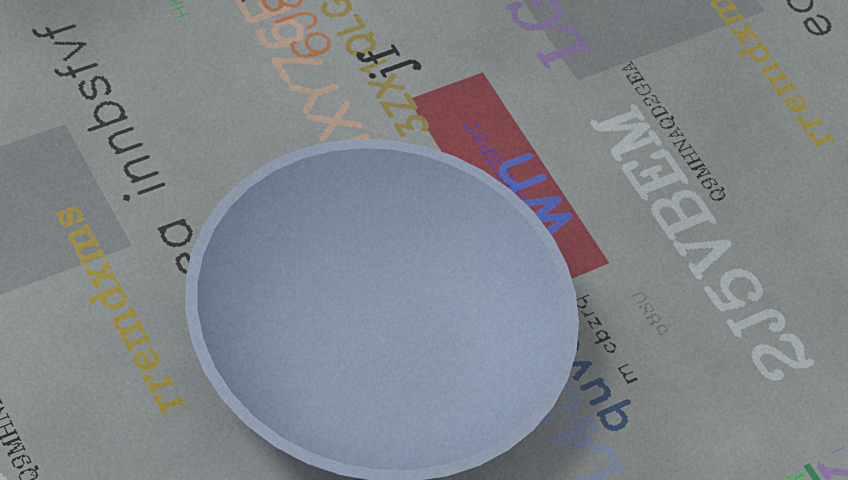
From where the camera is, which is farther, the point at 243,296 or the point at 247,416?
the point at 243,296

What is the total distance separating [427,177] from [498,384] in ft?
0.191

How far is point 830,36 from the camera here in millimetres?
625

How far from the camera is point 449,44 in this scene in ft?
1.972

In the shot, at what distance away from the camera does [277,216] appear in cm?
54.3

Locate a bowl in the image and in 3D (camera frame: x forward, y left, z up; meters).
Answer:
[381,310], at (0.545, 0.011, -0.018)

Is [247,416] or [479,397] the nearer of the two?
[247,416]

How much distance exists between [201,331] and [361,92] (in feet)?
0.351

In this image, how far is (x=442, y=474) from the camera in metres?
0.498

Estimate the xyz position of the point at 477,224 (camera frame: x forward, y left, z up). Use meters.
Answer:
(0.550, -0.014, 0.004)

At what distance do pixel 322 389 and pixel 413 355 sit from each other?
2.6 centimetres

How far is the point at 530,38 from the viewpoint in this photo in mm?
607

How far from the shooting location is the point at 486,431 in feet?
1.704

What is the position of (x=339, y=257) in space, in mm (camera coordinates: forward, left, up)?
(551, 22, -5)

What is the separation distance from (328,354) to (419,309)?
2.8 cm

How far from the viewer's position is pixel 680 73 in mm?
608

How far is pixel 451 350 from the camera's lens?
542mm

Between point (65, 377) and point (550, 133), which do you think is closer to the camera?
point (65, 377)
